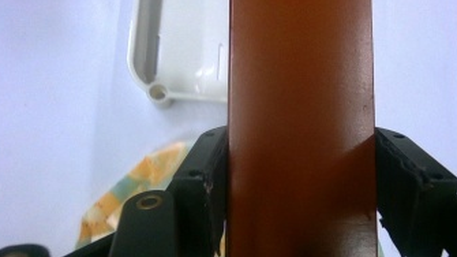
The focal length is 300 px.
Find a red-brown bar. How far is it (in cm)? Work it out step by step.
Position in the image: (302, 248)
Edge pixels: (229, 136), (373, 136)
Size in pixels = 373 - 229 = 144 px
Real size ~ 4.0 cm
Distance from the camera = focal length * real size / size in pixels = 300 * 4.0 / 144 = 8.3 cm
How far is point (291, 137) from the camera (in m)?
0.08
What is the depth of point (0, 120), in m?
0.23
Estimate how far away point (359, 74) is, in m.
0.09
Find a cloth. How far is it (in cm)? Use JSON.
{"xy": [149, 177], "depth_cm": 24.1}
